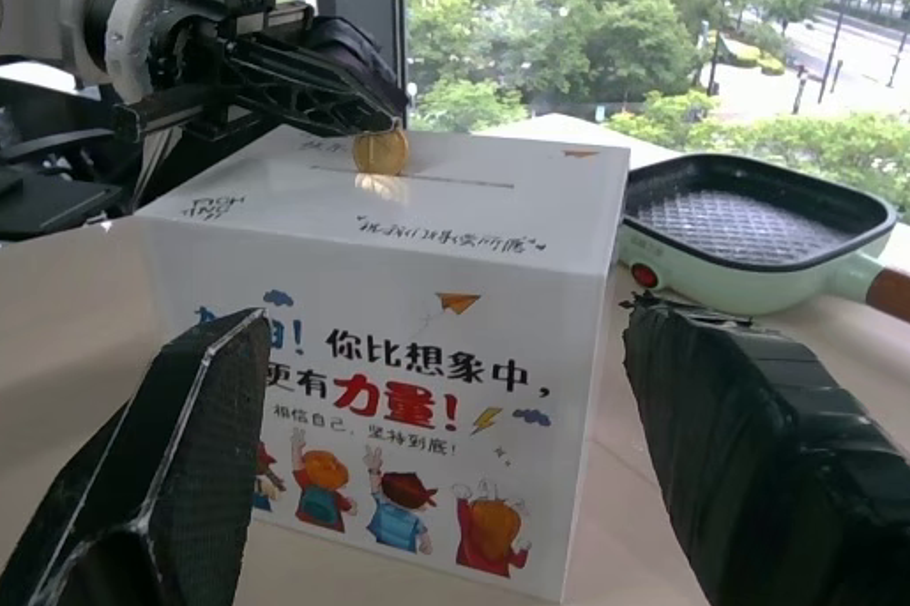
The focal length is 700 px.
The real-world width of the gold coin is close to 0.023m.
